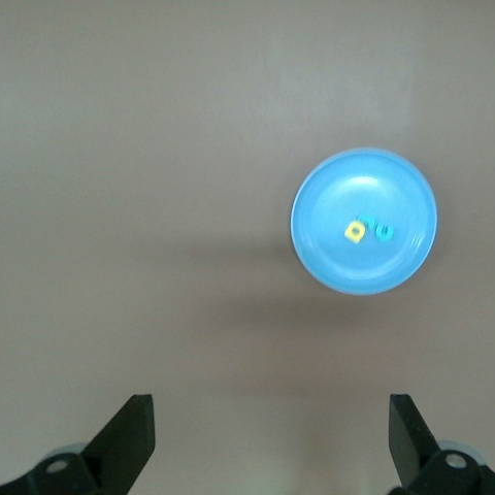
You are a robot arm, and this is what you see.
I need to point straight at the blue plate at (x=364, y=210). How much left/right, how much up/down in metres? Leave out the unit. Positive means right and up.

[0.102, 0.085]

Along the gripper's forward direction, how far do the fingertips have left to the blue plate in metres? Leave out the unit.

0.403

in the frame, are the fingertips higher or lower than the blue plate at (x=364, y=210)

lower

